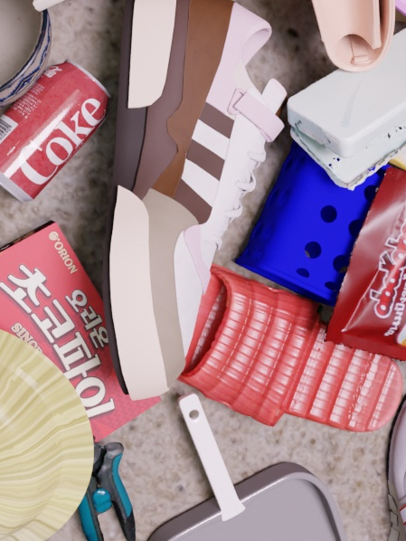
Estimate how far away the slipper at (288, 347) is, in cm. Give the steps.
Edges: (195, 326), (399, 402)
True span across the line of sight ≈ 17.2 cm
Apparent span = √((399 − 195)² + (402 − 326)²) = 218 px
Focal length ≈ 830 px
Distance = focal length × true span / apparent span = 830 × 17.2 / 218 = 65.5 cm
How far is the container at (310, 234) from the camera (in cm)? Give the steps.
Edges: (384, 167), (330, 306)
True span across the line of sight ≈ 11.7 cm
Apparent span = √((384 − 330)² + (306 − 167)²) = 149 px
Distance = focal length × true span / apparent span = 830 × 11.7 / 149 = 65.2 cm
